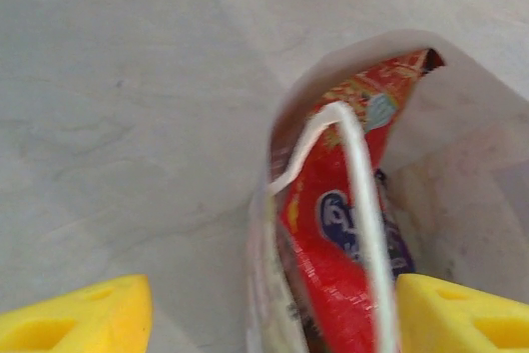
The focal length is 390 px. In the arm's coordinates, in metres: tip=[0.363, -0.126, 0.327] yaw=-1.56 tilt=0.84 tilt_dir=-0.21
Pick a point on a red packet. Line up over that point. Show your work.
Red packet: at (341, 205)
Going straight down, the gripper lands at: (195, 295)
Gap right in the image ~ 0.068 m
Gap up in the image ~ 0.047 m
Image right, in the arm's axes = (cos(yaw), sin(yaw)) = (cos(-1.56), sin(-1.56)) = (0.011, -1.000)
Image up, in the arm's axes = (-sin(yaw), cos(yaw)) = (1.000, 0.011)
Move = gap right * image right + gap up * image up = 0.068 * (0.011, -1.000) + 0.047 * (1.000, 0.011) = (0.048, -0.067) m
Target = tip + move = (0.363, -0.126) + (0.048, -0.067) = (0.411, -0.193) m
Length of the move = sqrt(0.048**2 + (-0.067)**2) = 0.082 m
Lined up before moving (within 0.02 m)? 0.082 >= 0.02, so no
